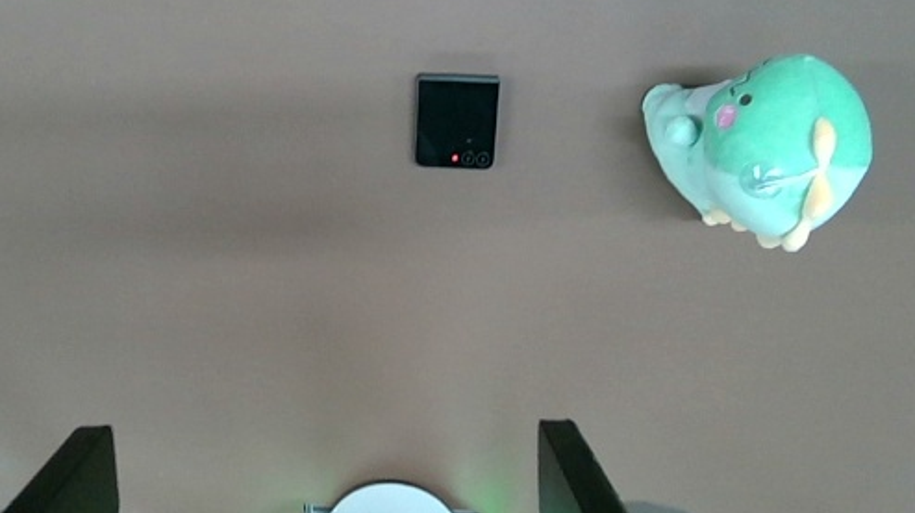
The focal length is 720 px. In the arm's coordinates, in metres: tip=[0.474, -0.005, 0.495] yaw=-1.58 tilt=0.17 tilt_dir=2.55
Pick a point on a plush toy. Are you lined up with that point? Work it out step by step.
Plush toy: at (767, 149)
Where the gripper would land: (407, 101)
Gap right in the picture ≈ 0.241 m
Gap up in the picture ≈ -0.004 m
Picture right, in the arm's axes = (cos(yaw), sin(yaw)) = (cos(-1.58), sin(-1.58)) = (-0.009, -1.000)
Picture up, in the arm's axes = (-sin(yaw), cos(yaw)) = (1.000, -0.009)
Move = gap right · picture right + gap up · picture up = 0.241 · (-0.009, -1.000) + (-0.004) · (1.000, -0.009) = (-0.006, -0.241) m
New position = tip + move = (0.474, -0.005) + (-0.006, -0.241) = (0.468, -0.246) m
Length of the move = √((-0.006)² + (-0.241)²) = 0.241 m
Lined up (within 0.02 m)? 0.241 ≥ 0.02, so no
